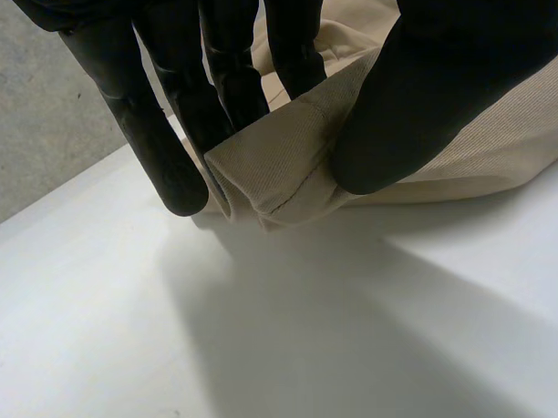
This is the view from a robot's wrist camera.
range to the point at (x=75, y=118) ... 22 in
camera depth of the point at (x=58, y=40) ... 21 in
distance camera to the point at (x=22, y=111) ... 21 in
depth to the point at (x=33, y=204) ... 22 in
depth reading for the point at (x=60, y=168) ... 23 in
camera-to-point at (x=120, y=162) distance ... 19 in
